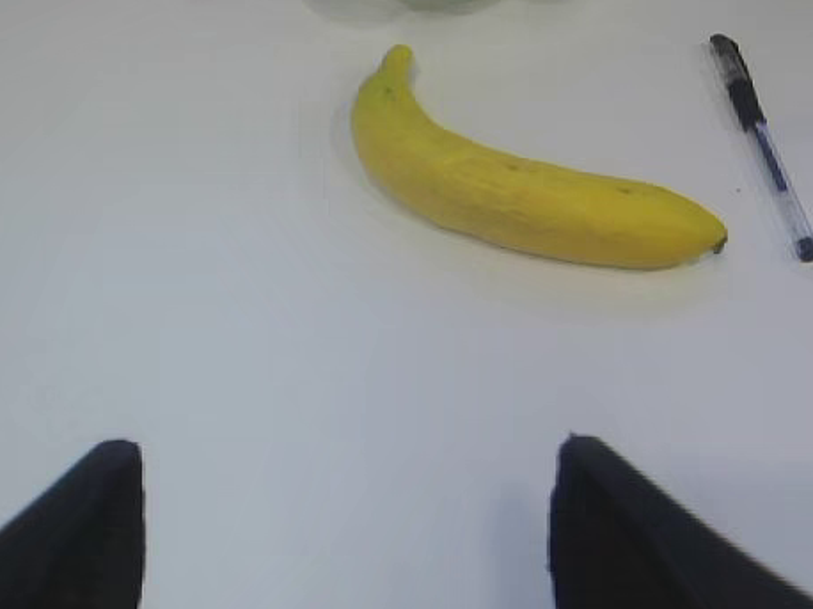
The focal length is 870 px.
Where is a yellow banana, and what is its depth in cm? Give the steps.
Location: (524, 187)
Endpoints: (354, 100), (667, 268)
Apparent span = sqrt((667 - 354)^2 + (268 - 100)^2) = 355 px
Actual span ≈ 16.9 cm
Depth = focal length * actual span / apparent span = 870 * 16.9 / 355 = 41.4 cm
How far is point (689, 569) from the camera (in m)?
0.084
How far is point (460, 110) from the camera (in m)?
0.474
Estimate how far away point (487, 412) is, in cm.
36.8
